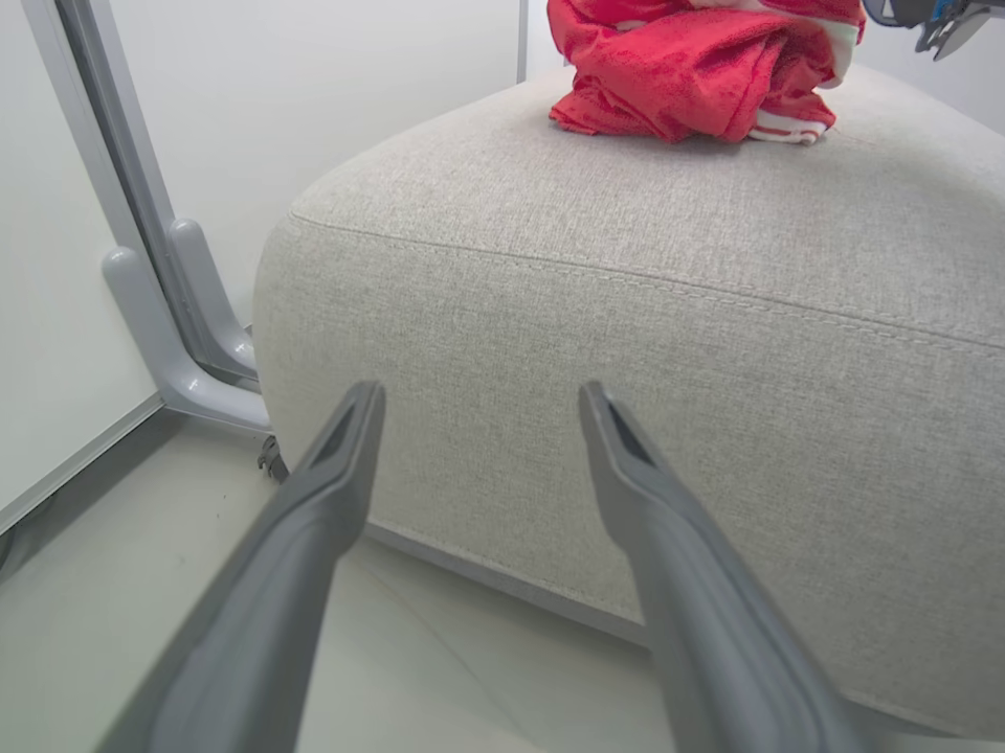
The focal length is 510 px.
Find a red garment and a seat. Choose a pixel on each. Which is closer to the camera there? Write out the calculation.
Red garment: at (713, 69), depth ≈ 26.9 cm
Seat: at (862, 306), depth ≈ 20.7 cm
Depths: 20.7 < 26.9
Closer to the camera: seat
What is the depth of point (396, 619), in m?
0.439
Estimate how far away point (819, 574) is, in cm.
23.8
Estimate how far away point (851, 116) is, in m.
0.357
